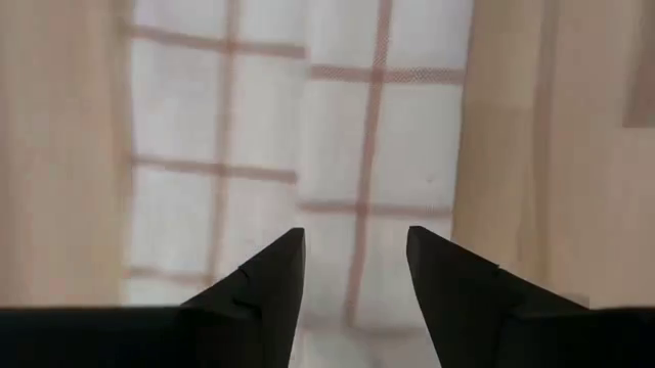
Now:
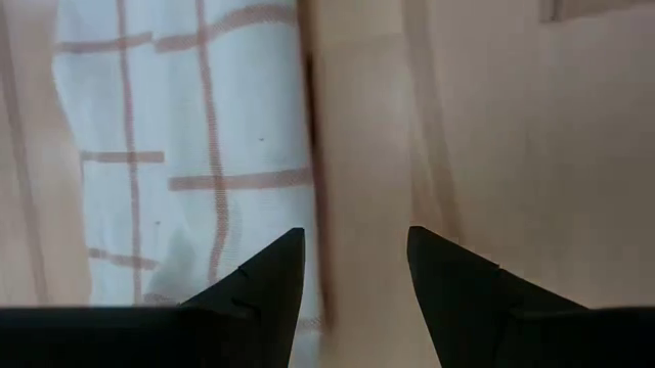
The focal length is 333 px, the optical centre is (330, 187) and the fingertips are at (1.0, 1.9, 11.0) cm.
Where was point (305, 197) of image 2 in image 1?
[448, 230]
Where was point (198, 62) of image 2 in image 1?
[366, 98]
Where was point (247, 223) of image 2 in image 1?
[384, 249]
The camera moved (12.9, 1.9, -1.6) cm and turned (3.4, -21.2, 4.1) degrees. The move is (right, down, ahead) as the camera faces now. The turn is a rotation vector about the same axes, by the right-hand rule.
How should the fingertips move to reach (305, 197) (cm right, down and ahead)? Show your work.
Same point in image 1: (448, 230)
Lens distortion: small
Without the rotation = (448, 230) rotated by (-3.4, 21.2, -4.1) degrees = (624, 248)
Shift in x = 624 − 305 = 319 px
Pixels from centre = 624 − 330 = 294 px
Depth = (focal length × move right − pixels from centre × move ahead) / shift = (333 × 12.9 − 294 × (-1.6)) / 319 = (4295.7 − (-470.4)) / 319 = 4766.1 / 319 = 14.9 cm
Right of the camera = (x − centre x) × depth / focal length = (305 − 330) × 14.9 / 333 = -1.1 cm
Down from the camera = (y − centre y) × depth / focal length = (197 − 187) × 14.9 / 333 = 0.4 cm
From the fingertips = (right, down, depth) − fingertips = (-1.1, 0.4, 14.9) − (1.0, 1.9, 11.0) = (-2.1, -1.5, 3.9) cm
Between the fingers? no
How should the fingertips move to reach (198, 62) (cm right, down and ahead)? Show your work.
Same point in image 1: (366, 98)
Lens distortion: small
Without the rotation = (366, 98) rotated by (-3.4, 21.2, -4.1) degrees = (494, 103)
Shift in x = 494 − 198 = 296 px
Pixels from centre = 494 − 330 = 164 px
Depth = (focal length × move right − pixels from centre × move ahead) / shift = (333 × 12.9 − 164 × (-1.6)) / 296 = (4295.7 − (-262.4)) / 296 = 4558.1 / 296 = 15.4 cm
Right of the camera = (x − centre x) × depth / focal length = (198 − 330) × 15.4 / 333 = -6.1 cm
Down from the camera = (y − centre y) × depth / focal length = (62 − 187) × 15.4 / 333 = -5.8 cm
From the fingertips = (right, down, depth) − fingertips = (-6.1, -5.8, 15.4) − (1.0, 1.9, 11.0) = (-7.1, -7.7, 4.4) cm
Between the fingers? no
